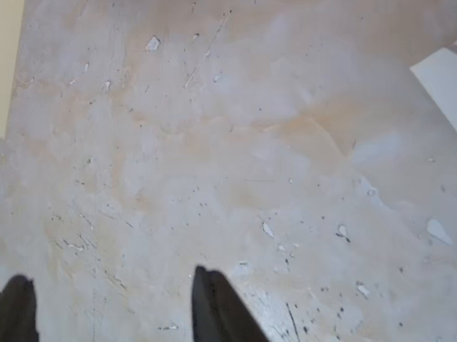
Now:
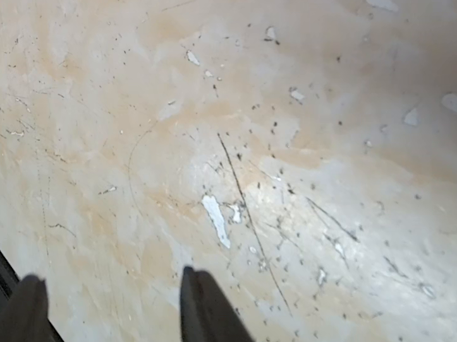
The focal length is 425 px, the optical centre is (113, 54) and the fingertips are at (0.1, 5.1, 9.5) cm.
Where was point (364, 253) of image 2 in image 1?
out of view
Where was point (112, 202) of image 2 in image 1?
[172, 340]
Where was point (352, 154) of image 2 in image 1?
out of view
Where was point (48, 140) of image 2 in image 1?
[110, 263]
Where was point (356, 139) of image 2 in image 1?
out of view
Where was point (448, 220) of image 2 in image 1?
out of view
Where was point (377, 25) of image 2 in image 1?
[435, 252]
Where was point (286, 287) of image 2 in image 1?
out of view
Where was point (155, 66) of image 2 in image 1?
[230, 226]
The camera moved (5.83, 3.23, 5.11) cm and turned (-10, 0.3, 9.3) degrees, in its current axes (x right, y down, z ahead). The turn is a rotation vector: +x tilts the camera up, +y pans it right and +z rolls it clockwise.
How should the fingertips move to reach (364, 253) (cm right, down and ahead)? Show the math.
In image 1: out of view, so can't triangulate
Estimated depth ≈ 14.4 cm
Right of the camera ≈ 8.5 cm
Down from the camera ≈ 6.3 cm
Offset = (right, down, depth) - fingertips = (8.5, 6.3, 14.4) - (0.1, 5.1, 9.5) = (8.4, 1.2, 4.9) cm
If I closed now, would that point be between the fingertips? no
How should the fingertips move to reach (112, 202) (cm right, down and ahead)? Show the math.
In image 1: (172, 340)
Lens distortion: small
With the camera's turn undone = (172, 340) rotated by (10, -0.3, -9.3) degrees = (200, 231)
Shift in x = 200 - 112 = 88 px
Pixels from centre = 200 - 113 = 87 px
Depth = (focal length * move right - pixels from centre * move ahead) / shift = (425 * 5.83 - 87 * 5.11) / 88 = (2477.75 - 444.57) / 88 = 2033.18 / 88 = 23.1 cm
Right of the camera ≈ 0.0 cm
Down from the camera ≈ 7.5 cm
Offset = (right, down, depth) - fingertips = (0.0, 7.5, 23.1) - (0.1, 5.1, 9.5) = (-0.1, 2.4, 13.6) cm
If I closed now, would that point be between the fingertips? no
